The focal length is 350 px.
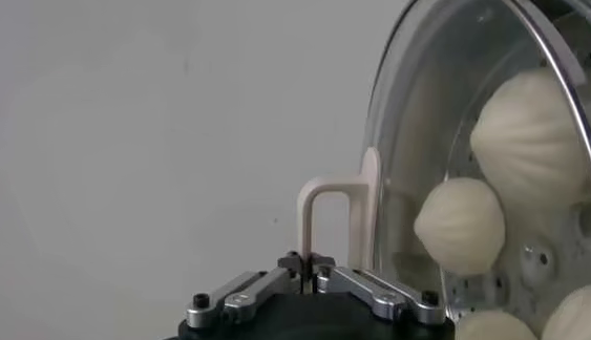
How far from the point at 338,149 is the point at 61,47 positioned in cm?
41.3

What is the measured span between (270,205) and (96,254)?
28.7cm

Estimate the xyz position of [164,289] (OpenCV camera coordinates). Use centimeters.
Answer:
(-21.2, 19.2, 54.3)

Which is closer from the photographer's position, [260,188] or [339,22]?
[339,22]

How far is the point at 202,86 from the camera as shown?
486 millimetres

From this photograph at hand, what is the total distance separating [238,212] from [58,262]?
0.300 meters

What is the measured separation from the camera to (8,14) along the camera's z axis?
45.8 cm

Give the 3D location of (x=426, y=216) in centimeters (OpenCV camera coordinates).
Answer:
(10.6, 3.8, 28.1)

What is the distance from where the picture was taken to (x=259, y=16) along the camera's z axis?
1.543ft

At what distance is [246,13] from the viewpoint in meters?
0.469

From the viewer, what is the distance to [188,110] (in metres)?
0.492

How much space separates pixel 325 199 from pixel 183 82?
0.268m

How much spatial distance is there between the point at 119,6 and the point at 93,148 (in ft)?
0.658

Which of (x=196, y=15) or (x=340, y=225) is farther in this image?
(x=340, y=225)

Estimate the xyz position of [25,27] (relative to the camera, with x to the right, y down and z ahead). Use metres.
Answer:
(-0.369, -0.194, 0.462)

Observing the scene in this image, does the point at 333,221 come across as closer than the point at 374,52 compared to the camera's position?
No

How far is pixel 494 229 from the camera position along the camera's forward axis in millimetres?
253

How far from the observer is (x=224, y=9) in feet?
1.534

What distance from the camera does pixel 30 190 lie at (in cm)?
50.5

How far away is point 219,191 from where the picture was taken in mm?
516

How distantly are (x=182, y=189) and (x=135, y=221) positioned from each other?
3.57 inches
